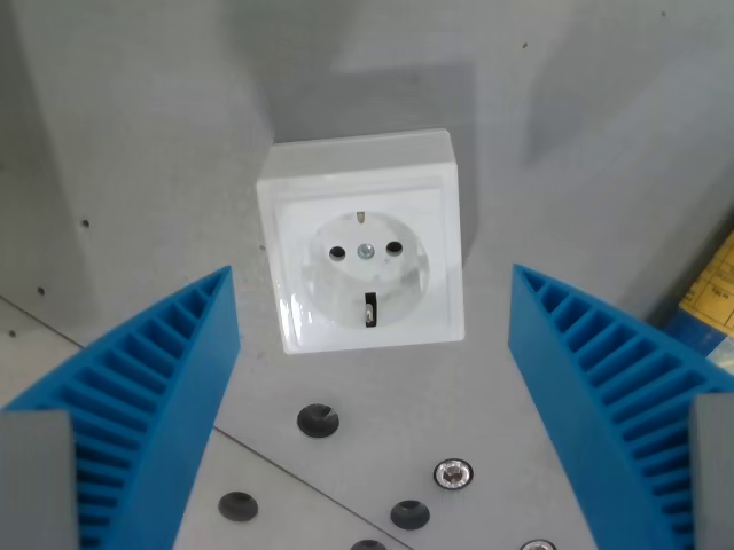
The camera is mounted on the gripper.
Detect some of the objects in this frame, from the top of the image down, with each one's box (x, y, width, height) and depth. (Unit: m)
white power socket: [257, 131, 207, 223]; 0.227 m
yellow and blue object: [665, 231, 69, 141]; 0.251 m
silver metal screw: [358, 243, 17, 16]; 0.231 m
silver metal screw: [434, 459, 40, 31]; 0.313 m

